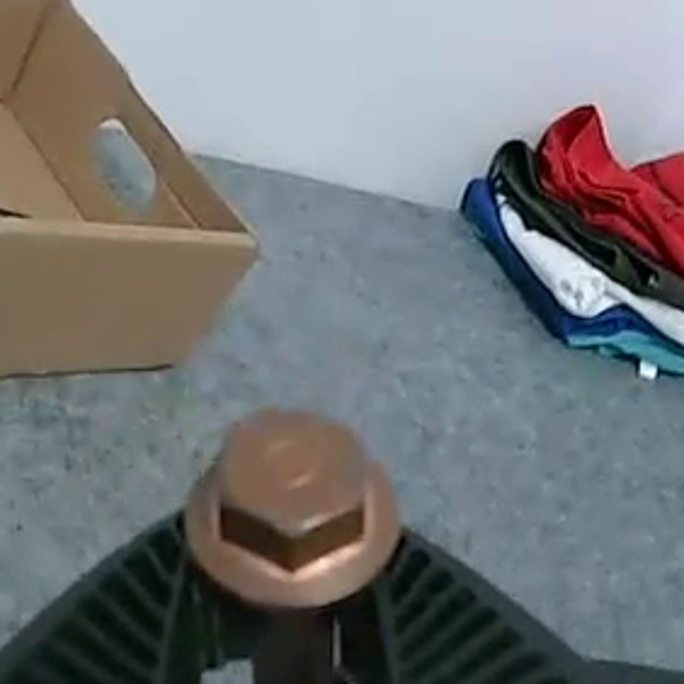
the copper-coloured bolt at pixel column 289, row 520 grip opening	2.1 cm
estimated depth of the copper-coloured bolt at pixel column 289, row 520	11.0 cm
